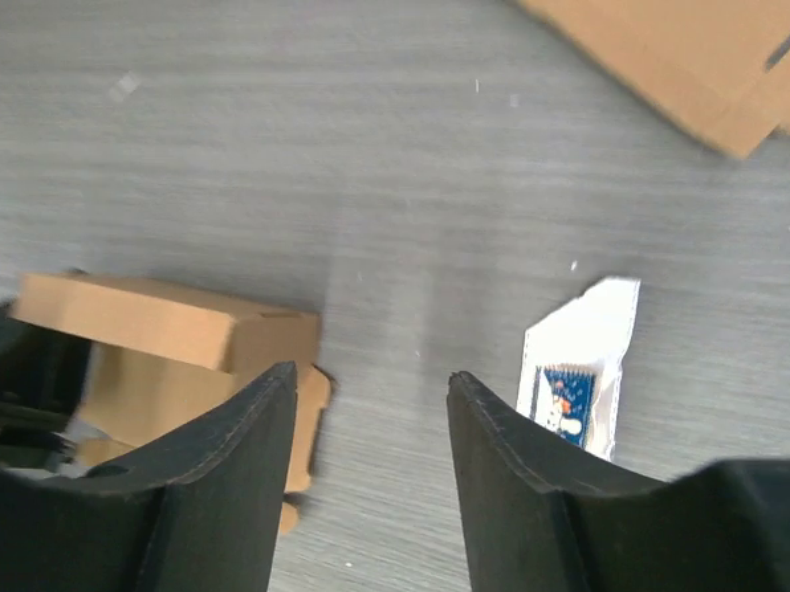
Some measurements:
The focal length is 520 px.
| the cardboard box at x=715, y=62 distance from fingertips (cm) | 22.0 |
